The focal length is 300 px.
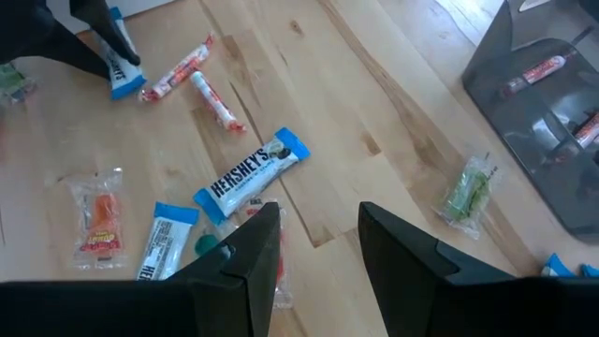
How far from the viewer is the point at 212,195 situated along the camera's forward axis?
0.767 feet

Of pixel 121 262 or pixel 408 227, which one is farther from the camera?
pixel 121 262

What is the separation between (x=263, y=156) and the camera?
243 millimetres

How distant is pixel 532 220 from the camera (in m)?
0.235

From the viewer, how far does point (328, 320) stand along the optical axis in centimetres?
21.2

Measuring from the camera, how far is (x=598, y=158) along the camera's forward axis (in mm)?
241

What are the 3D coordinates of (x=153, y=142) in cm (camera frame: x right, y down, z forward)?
(-12.3, -2.0, 26.0)

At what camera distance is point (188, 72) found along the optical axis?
28.3 centimetres

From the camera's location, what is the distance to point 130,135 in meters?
0.262

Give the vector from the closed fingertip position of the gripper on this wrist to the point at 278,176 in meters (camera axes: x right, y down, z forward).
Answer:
(-0.026, -0.011, 0.135)

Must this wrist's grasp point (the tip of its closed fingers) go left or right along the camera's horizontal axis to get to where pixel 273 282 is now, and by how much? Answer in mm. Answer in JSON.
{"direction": "left", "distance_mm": 18}

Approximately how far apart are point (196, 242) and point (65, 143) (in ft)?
0.490

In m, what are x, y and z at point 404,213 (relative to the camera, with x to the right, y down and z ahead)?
(0.083, 0.037, 0.238)

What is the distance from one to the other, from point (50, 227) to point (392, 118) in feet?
0.956

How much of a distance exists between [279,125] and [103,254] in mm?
167

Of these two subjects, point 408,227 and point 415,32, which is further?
point 415,32

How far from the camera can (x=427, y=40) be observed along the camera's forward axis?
0.297 metres

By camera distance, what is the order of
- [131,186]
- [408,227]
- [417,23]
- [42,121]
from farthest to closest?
[417,23] > [42,121] > [131,186] > [408,227]

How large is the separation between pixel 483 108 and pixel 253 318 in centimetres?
27.7

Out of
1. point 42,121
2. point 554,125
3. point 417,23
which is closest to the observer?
point 554,125

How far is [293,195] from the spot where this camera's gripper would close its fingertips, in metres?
0.135

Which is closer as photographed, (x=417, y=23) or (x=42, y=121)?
(x=42, y=121)

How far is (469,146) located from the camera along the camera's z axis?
258 mm

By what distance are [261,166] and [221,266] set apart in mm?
179

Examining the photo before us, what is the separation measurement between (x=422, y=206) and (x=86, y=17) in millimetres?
288

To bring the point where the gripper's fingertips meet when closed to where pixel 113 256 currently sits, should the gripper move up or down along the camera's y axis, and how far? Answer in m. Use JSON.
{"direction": "down", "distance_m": 0.048}

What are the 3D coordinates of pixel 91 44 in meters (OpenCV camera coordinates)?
(-0.203, -0.120, 0.296)
